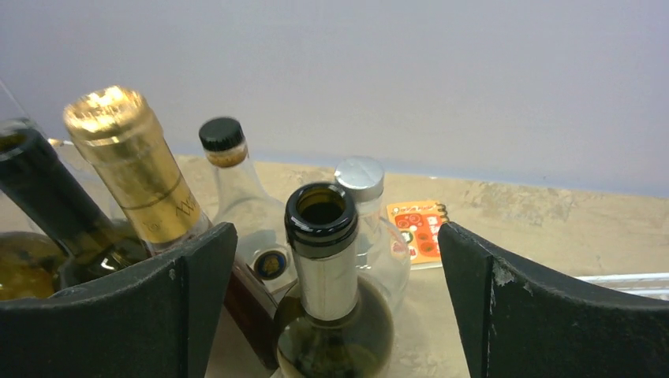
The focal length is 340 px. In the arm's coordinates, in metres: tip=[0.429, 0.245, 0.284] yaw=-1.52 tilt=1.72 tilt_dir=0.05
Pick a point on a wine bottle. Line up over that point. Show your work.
Wine bottle: at (321, 276)
Going straight down, the gripper lands at: (337, 229)
Error right in the image ≈ -0.007 m
Error up in the image ≈ -0.017 m
Image right, in the arm's axes = (cos(yaw), sin(yaw)) = (cos(-1.52), sin(-1.52)) = (0.051, -0.999)
Image up, in the arm's axes = (-sin(yaw), cos(yaw)) = (0.999, 0.051)
Move = error right * image right + error up * image up = -0.007 * (0.051, -0.999) + (-0.017) * (0.999, 0.051) = (-0.017, 0.006) m
Goal = tip + move = (0.429, 0.245) + (-0.017, 0.006) = (0.412, 0.251) m
Length of the move = sqrt((-0.017)^2 + 0.006^2) = 0.018 m
Lined up to begin with (within 0.02 m)? 0.018 < 0.02, so yes
